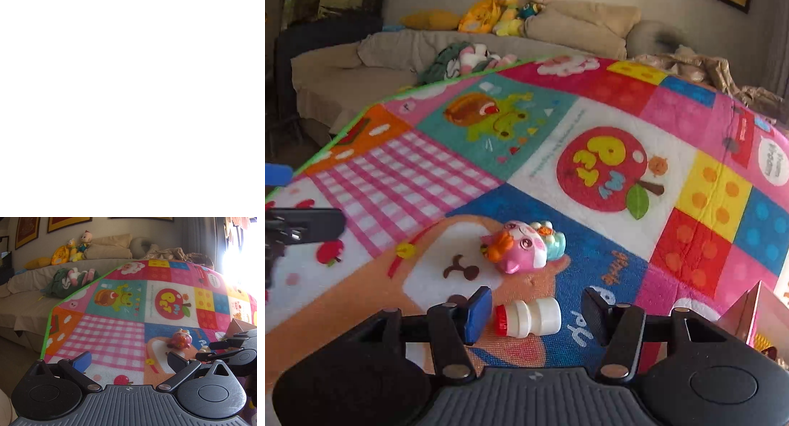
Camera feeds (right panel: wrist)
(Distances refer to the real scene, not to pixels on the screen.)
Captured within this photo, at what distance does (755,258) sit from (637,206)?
19.3cm

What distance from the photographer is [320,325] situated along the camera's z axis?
0.459 ft

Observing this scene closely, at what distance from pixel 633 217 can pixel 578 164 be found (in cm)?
10.3

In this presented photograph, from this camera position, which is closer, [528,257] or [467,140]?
[528,257]

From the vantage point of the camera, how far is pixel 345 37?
1.44m

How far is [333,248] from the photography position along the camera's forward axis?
19.8 cm

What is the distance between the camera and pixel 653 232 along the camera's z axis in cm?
30.6

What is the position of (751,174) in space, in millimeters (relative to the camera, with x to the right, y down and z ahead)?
(331, -64, 290)

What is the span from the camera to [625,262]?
264 mm

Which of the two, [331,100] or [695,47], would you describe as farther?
[331,100]

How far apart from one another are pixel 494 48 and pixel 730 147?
1.14 m

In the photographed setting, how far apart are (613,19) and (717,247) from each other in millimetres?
1081

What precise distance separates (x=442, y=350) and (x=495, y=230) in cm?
20.4

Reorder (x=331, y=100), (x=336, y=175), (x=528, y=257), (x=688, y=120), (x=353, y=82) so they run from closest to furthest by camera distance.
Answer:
(x=528, y=257)
(x=336, y=175)
(x=688, y=120)
(x=331, y=100)
(x=353, y=82)

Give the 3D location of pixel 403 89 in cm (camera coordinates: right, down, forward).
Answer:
(-54.9, -55.1, 101.2)

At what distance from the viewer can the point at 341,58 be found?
1.43 metres

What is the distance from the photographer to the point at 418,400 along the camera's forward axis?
0.04m

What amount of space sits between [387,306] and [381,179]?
0.18 m

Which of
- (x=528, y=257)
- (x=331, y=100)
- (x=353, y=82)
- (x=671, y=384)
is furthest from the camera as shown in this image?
(x=353, y=82)

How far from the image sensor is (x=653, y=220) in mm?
312

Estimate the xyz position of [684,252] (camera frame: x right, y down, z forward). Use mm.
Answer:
(194, 46, 289)

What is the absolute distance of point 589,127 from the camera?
375mm

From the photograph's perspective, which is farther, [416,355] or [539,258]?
[539,258]
